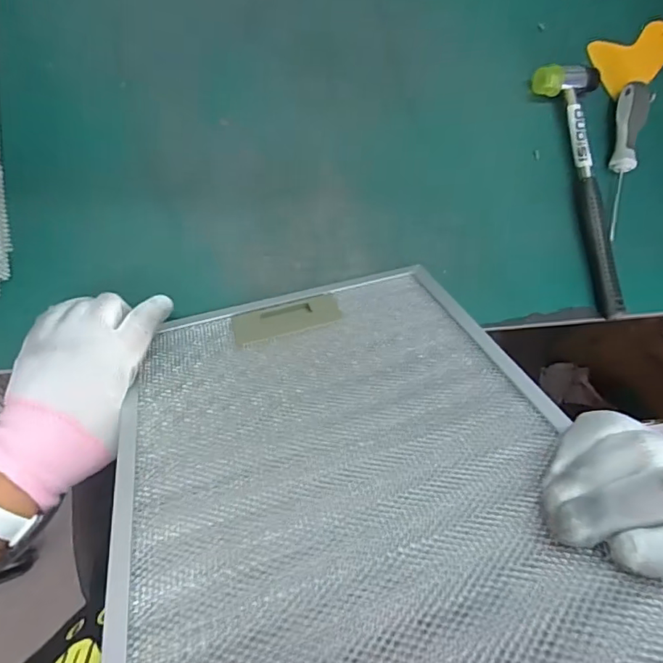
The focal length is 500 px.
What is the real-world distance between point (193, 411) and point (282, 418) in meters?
0.063

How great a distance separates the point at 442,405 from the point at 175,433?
0.171 m

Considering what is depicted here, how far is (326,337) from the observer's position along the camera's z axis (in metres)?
0.385

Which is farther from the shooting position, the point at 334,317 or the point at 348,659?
the point at 334,317

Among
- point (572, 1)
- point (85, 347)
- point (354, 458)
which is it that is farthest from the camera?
point (572, 1)

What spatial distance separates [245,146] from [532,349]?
1.004 m

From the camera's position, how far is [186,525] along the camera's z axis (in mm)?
272

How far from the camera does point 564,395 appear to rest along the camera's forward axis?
121.7cm

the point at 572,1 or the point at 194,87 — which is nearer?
the point at 194,87

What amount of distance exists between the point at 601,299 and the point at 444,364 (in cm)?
22.1

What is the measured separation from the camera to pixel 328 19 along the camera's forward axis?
1.553 ft

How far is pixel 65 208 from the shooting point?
0.427 meters

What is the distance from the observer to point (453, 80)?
19.24 inches

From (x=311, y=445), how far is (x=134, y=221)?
26.4cm

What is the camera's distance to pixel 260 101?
453 mm

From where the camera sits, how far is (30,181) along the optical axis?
423 millimetres

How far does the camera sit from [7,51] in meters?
0.435

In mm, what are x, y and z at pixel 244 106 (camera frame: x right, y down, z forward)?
(-77, -201, 451)

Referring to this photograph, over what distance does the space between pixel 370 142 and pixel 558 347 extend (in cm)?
91.3

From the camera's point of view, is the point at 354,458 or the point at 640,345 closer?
the point at 354,458

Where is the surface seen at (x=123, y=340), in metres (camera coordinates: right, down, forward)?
(-0.146, 0.006, 0.354)

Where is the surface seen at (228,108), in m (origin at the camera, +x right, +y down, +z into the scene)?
(-0.092, -0.199, 0.450)

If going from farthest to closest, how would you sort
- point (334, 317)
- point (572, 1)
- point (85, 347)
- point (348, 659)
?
point (572, 1)
point (334, 317)
point (85, 347)
point (348, 659)
